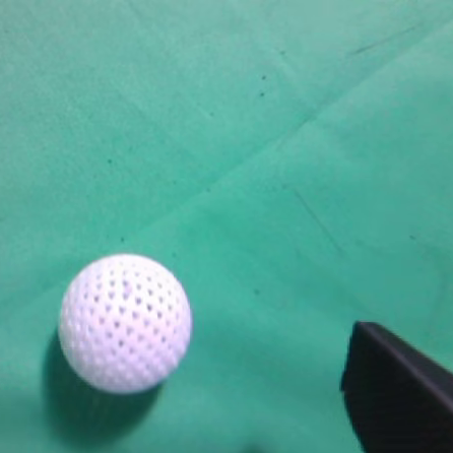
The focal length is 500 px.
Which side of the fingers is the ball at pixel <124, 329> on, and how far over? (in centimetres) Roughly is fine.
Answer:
Left: 1 cm
